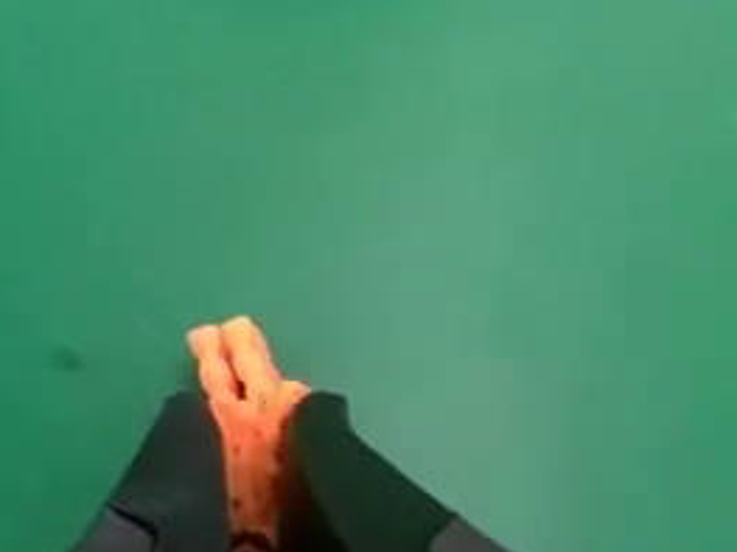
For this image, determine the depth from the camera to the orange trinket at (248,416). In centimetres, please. The camera is separated from the orange trinket at (248,416) by 10.1 cm.
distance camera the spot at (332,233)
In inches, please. Measured from the camera, the spot at (332,233) is 4.9 in away.
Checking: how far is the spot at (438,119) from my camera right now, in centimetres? The spot at (438,119) is at a depth of 13.4 cm.
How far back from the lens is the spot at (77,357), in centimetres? The camera sees the spot at (77,357) at a depth of 11.0 cm.
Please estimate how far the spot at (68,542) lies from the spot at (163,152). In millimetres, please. A string stretched from the spot at (68,542) to the spot at (163,152) would measure 54 mm.
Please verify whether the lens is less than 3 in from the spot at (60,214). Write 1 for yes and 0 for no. 0
